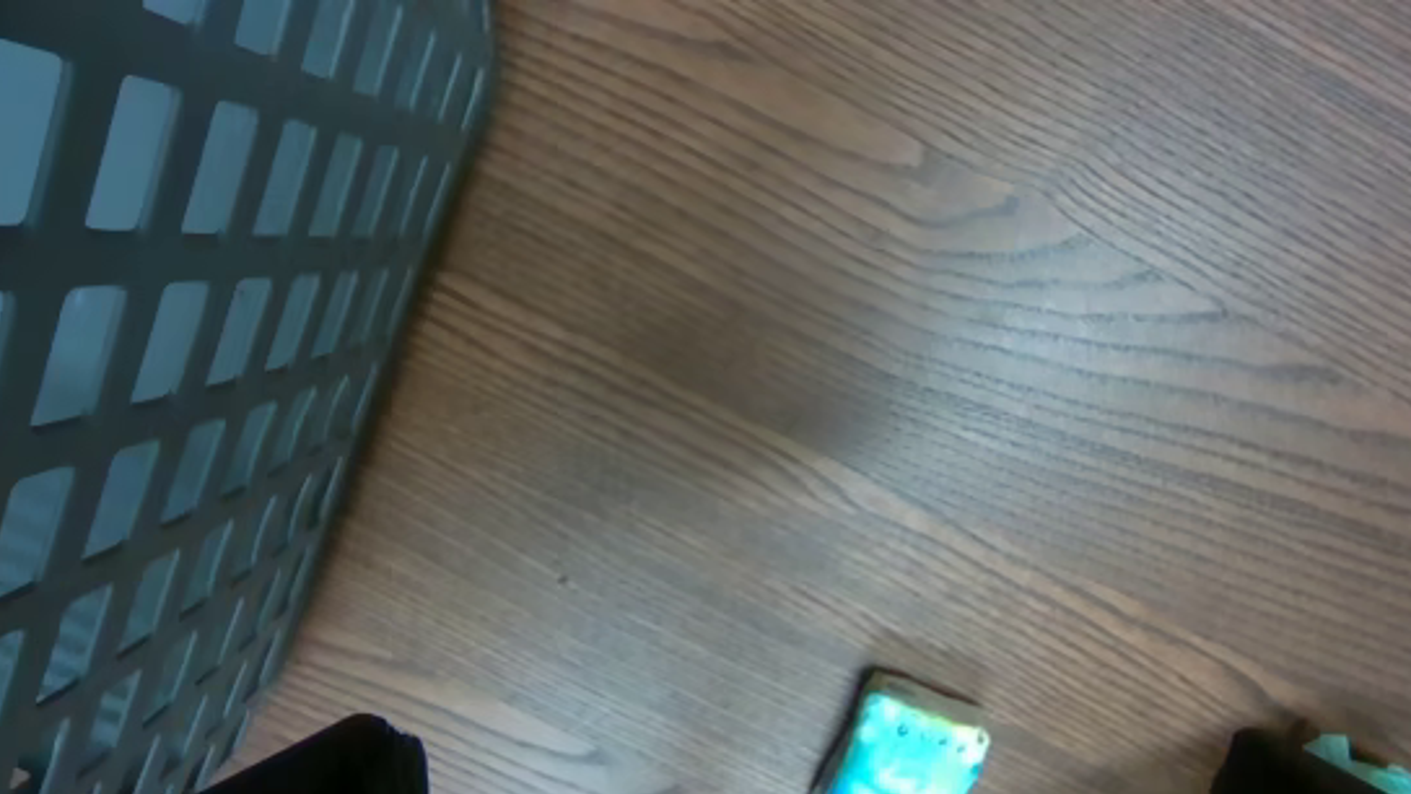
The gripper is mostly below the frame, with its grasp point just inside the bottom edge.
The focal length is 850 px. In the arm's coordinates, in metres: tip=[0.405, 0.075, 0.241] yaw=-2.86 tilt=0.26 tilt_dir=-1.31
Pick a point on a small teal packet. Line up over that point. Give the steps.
Small teal packet: at (901, 774)
Spot straight below the gripper: (804, 432)
Offset right in the image ≈ 0.040 m
Offset up in the image ≈ -0.134 m
Image right, in the arm's axes = (cos(yaw), sin(yaw)) = (cos(-2.86), sin(-2.86)) = (-0.961, -0.278)
Image up, in the arm's axes = (-sin(yaw), cos(yaw)) = (0.278, -0.961)
Move = offset right × image right + offset up × image up = 0.040 × (-0.961, -0.278) + (-0.134) × (0.278, -0.961) = (-0.076, 0.118) m
Target = tip + move = (0.405, 0.075) + (-0.076, 0.118) = (0.329, 0.193) m
Distance to move = √((-0.076)² + 0.118²) = 0.140 m
Lined up to begin with (within 0.02 m)? 0.140 ≥ 0.02, so no
